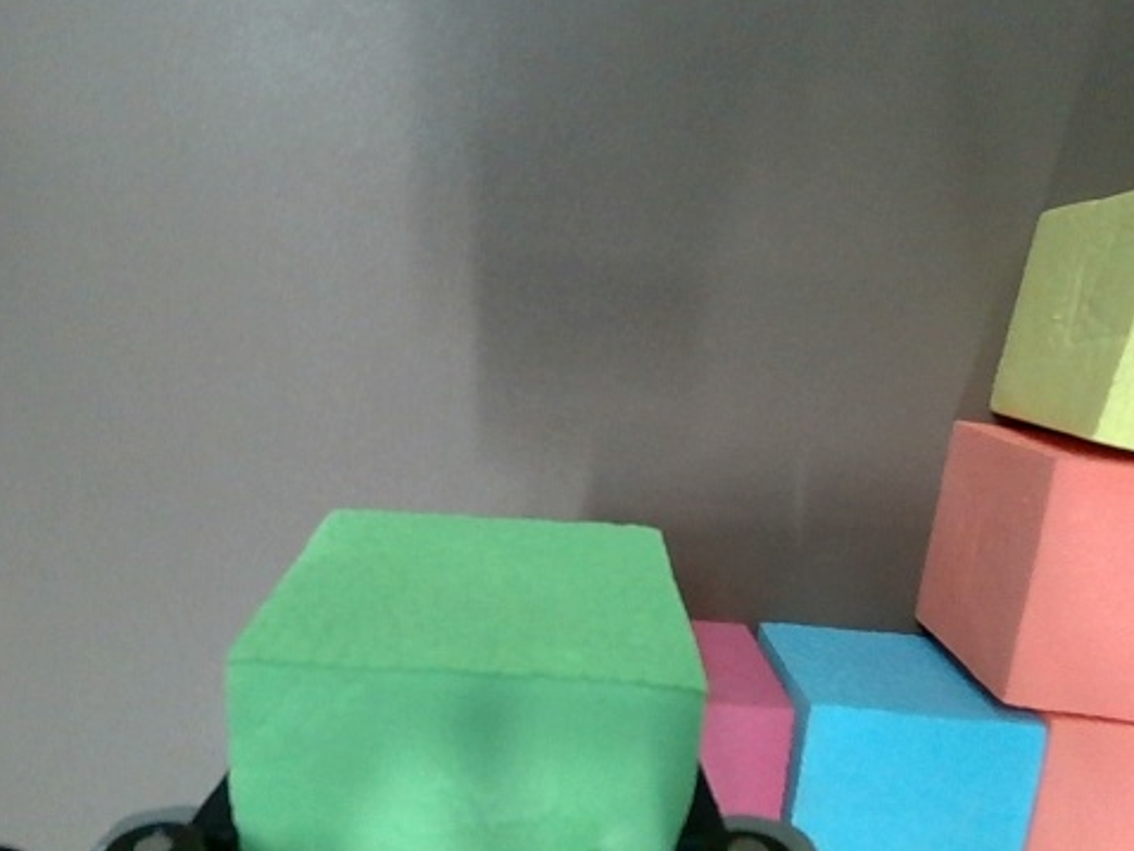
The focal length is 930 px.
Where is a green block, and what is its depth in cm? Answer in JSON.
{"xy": [469, 695], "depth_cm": 11.2}
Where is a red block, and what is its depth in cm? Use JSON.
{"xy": [1099, 581], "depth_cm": 21.5}
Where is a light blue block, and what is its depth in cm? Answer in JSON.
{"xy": [909, 764], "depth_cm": 22.5}
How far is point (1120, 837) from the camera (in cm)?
22.6
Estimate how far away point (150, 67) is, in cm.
25.6
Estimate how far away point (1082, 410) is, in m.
0.215
